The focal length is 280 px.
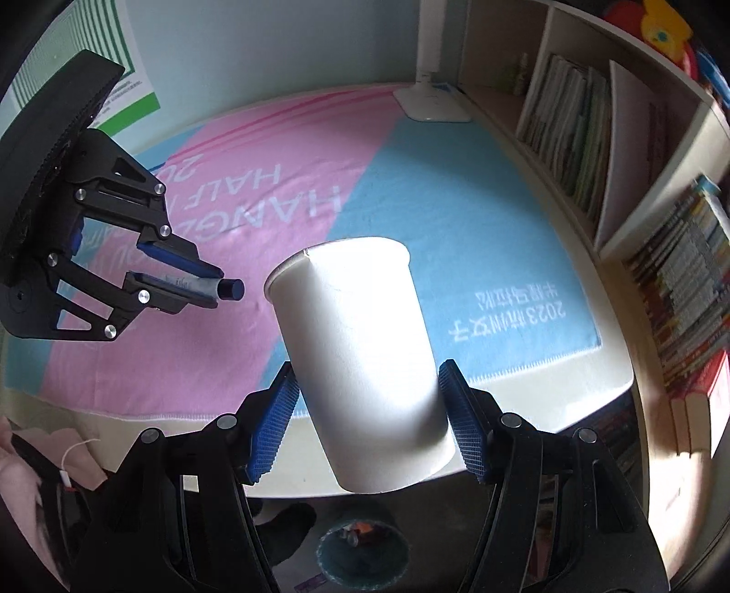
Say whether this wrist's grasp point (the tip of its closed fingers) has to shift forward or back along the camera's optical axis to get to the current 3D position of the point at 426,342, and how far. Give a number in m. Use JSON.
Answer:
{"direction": "back", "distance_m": 0.023}

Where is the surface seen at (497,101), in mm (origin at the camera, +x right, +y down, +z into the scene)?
(285, -433, 459)

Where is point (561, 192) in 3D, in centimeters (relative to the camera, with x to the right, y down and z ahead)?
(28.6, -15.5, 32.2)

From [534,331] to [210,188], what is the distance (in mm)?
444

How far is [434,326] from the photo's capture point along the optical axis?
239 millimetres

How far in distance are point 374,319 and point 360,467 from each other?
2.18 inches

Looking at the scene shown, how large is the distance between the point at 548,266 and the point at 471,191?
0.130 m

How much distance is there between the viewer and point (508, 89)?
0.485m

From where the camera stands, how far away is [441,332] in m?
0.237

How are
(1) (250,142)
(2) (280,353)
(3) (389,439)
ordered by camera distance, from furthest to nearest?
(1) (250,142) → (2) (280,353) → (3) (389,439)

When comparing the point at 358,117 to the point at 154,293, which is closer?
the point at 154,293

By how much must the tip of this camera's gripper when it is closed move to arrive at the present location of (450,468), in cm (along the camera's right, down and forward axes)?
(6.4, 10.2, 6.0)

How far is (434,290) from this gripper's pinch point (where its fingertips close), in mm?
145

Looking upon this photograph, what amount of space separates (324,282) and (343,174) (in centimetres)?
28.2

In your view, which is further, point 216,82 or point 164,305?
point 216,82

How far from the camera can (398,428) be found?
8.8cm

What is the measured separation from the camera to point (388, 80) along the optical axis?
49.2 centimetres

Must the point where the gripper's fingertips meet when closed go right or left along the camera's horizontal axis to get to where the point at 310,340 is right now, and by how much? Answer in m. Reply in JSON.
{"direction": "left", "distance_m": 0.021}

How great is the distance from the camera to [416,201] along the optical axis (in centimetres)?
30.5

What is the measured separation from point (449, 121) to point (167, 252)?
456 mm

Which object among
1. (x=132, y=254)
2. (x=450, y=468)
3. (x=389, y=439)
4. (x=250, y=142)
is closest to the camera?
(x=389, y=439)

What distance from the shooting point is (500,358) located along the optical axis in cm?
22.4

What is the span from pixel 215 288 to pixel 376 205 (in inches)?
8.17

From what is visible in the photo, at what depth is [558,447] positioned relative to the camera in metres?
0.062

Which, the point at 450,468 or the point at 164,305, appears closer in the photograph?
the point at 164,305

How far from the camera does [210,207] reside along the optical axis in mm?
317

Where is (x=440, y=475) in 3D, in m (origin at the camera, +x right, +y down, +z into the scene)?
(0.057, 0.144, 0.188)
